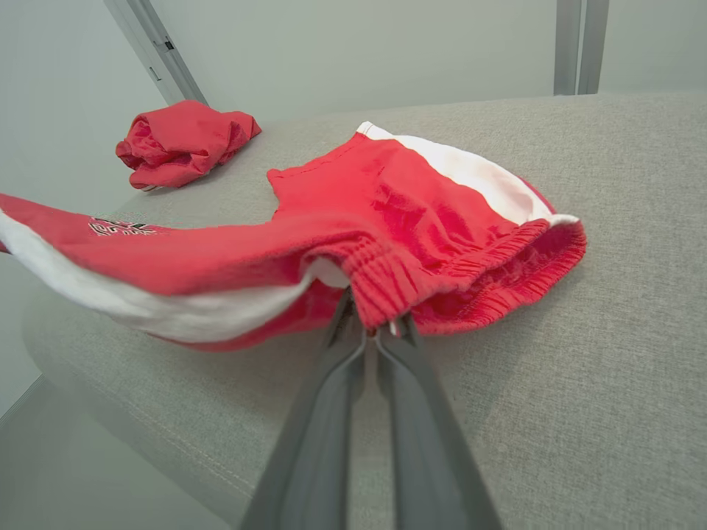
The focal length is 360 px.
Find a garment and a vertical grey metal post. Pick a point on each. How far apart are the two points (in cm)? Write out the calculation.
Garment: pixel (406, 221), depth ~ 25.6 cm
Vertical grey metal post: pixel (567, 34), depth ~ 59.3 cm
Gap across the image ~ 47.2 cm
Depth gap = 59.3 - 25.6 = 33.7 cm
Total distance = sqrt(gap across the image**2 + depth gap**2) = sqrt(47.2**2 + 33.7**2) = 58.0 cm
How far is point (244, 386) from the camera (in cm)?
26.5
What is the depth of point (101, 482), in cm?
67.1
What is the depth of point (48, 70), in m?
0.75
